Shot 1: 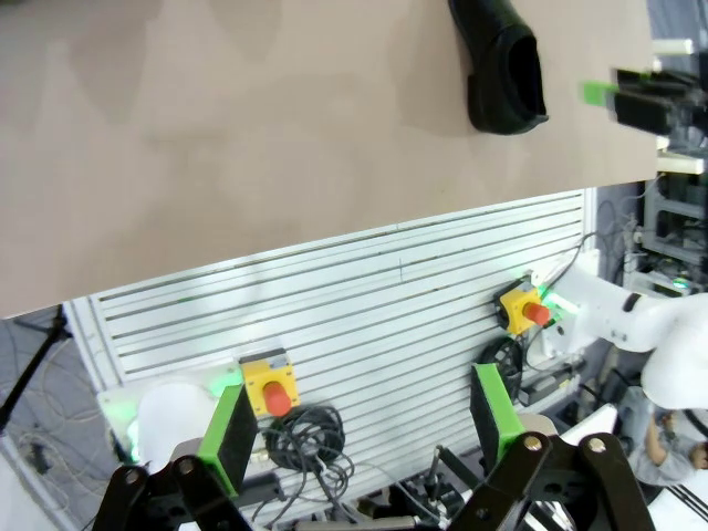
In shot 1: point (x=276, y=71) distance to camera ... 37.8 cm
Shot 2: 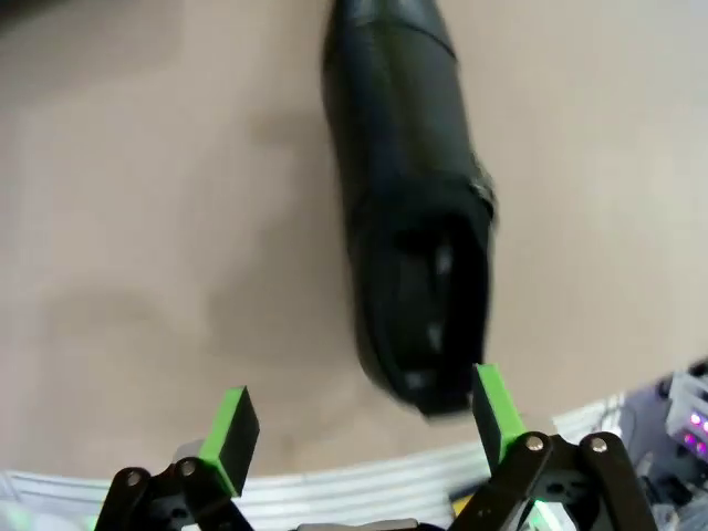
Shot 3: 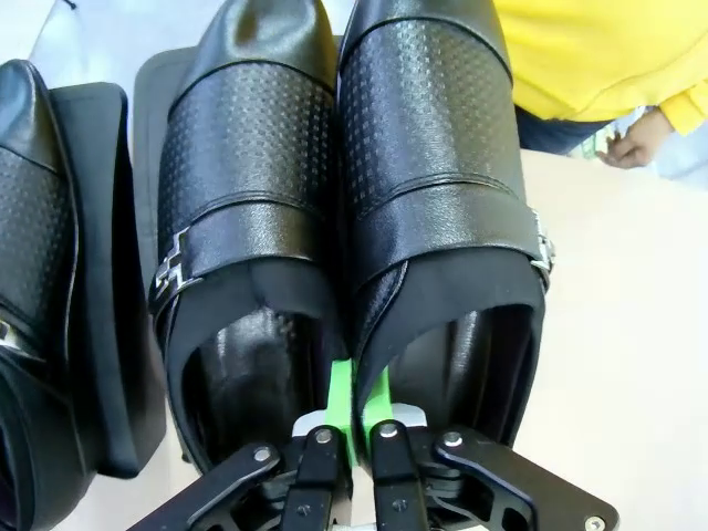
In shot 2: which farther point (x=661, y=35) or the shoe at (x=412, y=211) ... Point (x=661, y=35)
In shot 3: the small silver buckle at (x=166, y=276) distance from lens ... 12.6 cm
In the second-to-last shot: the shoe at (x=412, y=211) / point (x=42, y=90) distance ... 25.4 cm
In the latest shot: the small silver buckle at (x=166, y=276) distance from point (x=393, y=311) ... 7.7 cm
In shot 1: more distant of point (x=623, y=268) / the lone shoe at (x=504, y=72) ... Point (x=623, y=268)
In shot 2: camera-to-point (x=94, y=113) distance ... 20.4 cm
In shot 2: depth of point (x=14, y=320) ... 21.9 cm
